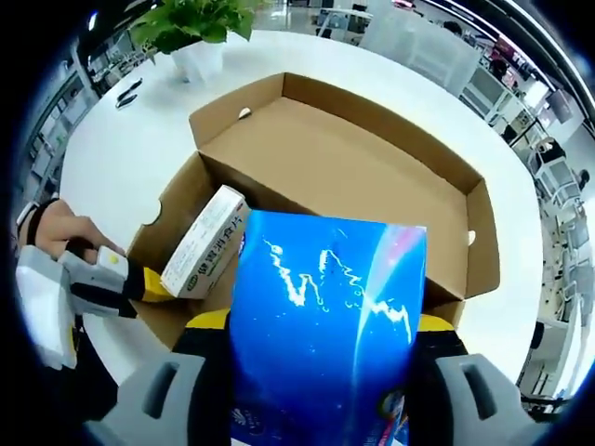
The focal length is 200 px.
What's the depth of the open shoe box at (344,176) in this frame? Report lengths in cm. It's 17.1 cm away.
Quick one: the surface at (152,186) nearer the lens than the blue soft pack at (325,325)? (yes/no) no
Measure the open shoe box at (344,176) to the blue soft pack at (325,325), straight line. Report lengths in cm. Roughly 13.4 cm.
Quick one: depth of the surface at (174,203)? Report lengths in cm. Roughly 15.9 cm.
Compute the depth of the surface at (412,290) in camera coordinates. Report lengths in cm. It's 7.6 cm away.
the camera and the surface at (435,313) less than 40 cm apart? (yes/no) yes
